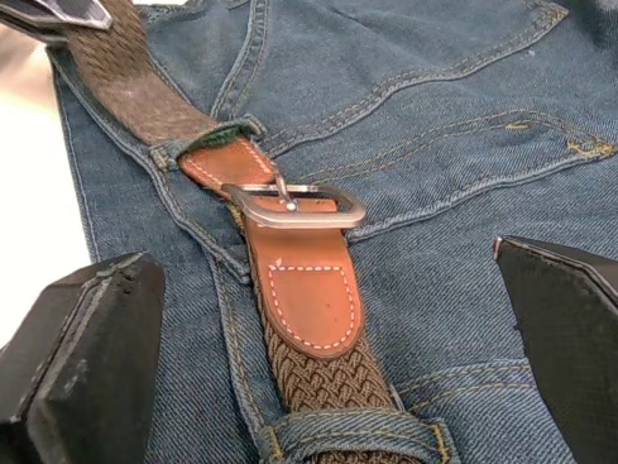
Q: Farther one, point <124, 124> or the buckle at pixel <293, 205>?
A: Point <124, 124>.
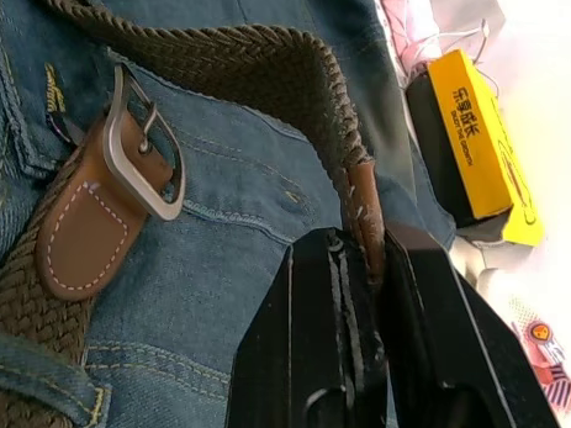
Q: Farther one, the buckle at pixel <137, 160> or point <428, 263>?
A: The buckle at pixel <137, 160>.
